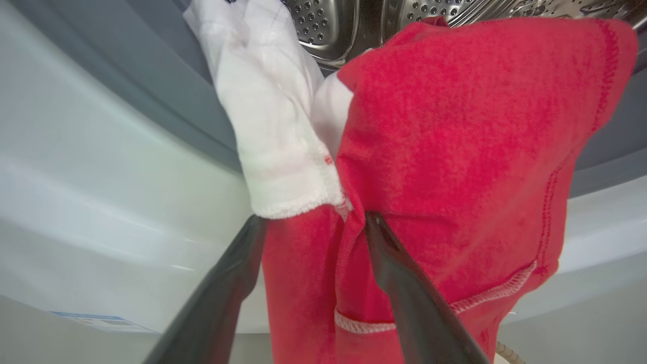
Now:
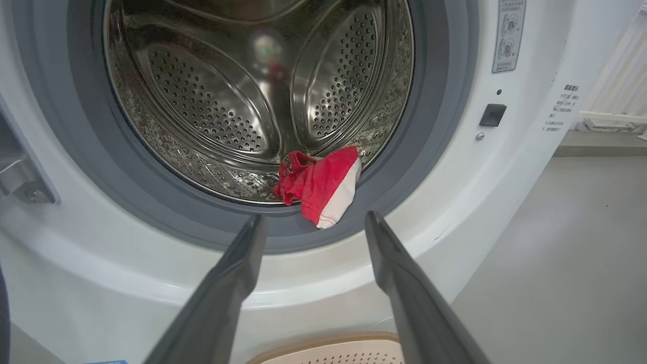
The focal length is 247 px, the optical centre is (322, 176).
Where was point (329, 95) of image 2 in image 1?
out of view
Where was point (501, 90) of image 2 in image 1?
out of view
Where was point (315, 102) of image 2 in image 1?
out of view
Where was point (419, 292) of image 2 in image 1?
on the gripper
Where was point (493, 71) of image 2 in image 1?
out of view
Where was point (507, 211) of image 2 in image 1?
out of view
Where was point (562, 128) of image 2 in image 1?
out of view
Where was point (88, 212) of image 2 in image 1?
out of view
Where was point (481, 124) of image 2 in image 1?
out of view
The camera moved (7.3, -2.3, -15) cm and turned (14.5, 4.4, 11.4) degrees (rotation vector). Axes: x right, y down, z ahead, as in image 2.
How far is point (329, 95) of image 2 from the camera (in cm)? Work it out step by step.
In image 1: out of view, so can't triangulate
Estimated depth ≈ 54.4 cm
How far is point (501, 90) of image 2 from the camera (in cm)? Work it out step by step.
In image 1: out of view, so can't triangulate
Estimated depth ≈ 23.1 cm
